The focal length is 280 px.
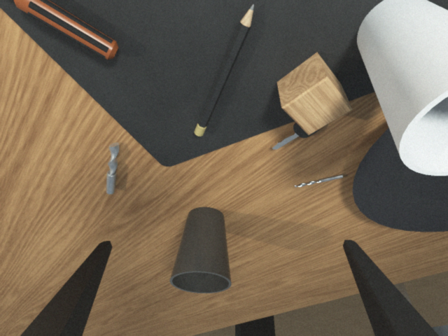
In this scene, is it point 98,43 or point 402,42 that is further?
point 98,43

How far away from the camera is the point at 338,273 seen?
53.4 cm

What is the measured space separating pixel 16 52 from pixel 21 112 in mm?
65

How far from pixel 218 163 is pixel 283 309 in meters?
0.576

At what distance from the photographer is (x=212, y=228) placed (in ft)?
1.163

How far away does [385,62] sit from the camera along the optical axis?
0.509 feet

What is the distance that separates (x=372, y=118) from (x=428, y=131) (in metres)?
0.100

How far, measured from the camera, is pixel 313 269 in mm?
527

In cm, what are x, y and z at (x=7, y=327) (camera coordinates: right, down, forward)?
(-75.3, 55.6, 97.4)

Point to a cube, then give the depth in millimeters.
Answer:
(312,95), 198 millimeters

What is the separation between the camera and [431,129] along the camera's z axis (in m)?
0.166

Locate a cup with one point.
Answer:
[411,78]

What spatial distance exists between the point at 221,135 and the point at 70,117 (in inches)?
5.73

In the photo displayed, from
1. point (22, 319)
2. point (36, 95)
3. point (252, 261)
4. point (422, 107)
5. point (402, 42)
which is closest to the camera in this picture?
point (422, 107)

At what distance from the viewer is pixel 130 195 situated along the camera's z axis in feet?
1.193

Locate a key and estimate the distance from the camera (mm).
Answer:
(292,136), 273 mm

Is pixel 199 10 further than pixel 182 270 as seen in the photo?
No

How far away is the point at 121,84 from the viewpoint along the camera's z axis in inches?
9.36

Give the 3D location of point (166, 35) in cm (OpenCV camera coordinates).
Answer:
(-4.2, -9.7, 20.6)

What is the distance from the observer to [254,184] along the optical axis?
34.0 cm
